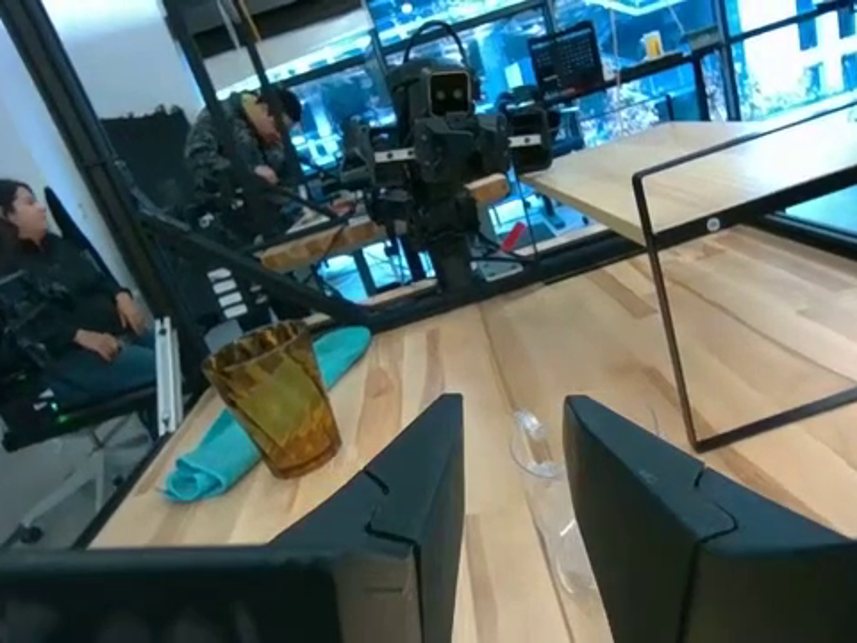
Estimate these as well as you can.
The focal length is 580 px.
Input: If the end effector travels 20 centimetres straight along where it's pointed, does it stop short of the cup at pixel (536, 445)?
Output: Yes
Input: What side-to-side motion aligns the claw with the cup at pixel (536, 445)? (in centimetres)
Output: right 3.6
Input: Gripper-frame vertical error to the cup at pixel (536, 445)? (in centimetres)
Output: down 18.1
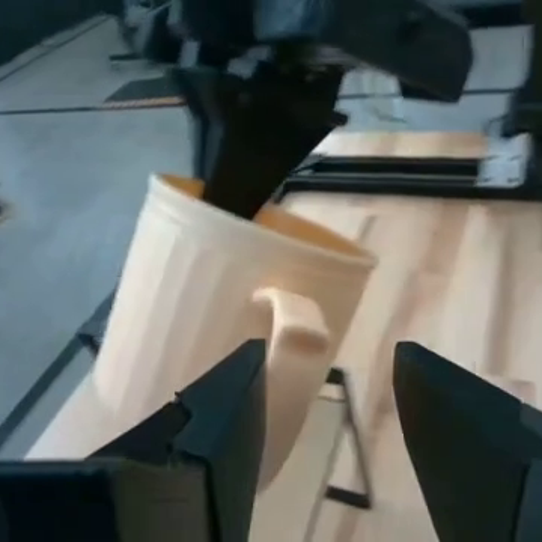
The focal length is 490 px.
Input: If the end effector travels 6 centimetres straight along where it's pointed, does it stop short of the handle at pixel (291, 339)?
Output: No
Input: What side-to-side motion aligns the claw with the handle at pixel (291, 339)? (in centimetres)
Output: left 0.9
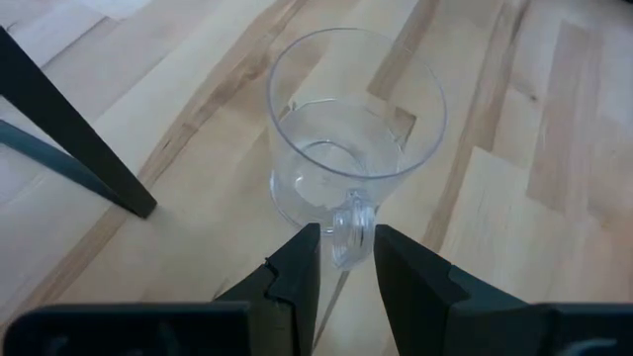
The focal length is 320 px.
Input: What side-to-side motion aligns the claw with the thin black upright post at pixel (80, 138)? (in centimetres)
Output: left 8.9
